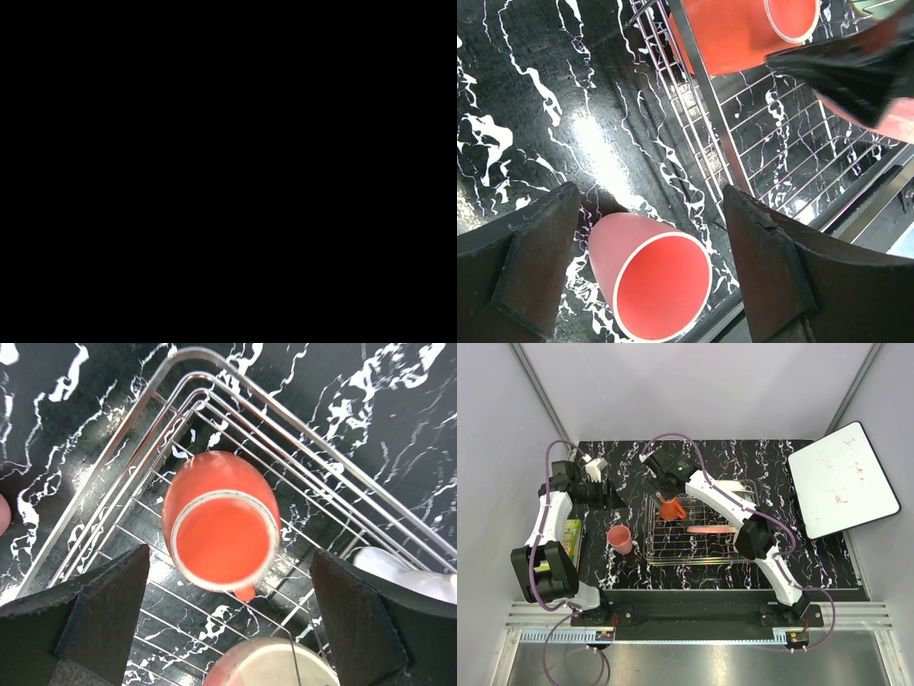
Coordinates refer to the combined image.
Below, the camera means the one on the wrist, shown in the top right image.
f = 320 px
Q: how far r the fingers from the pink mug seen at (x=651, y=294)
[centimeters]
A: 14.9 centimeters.
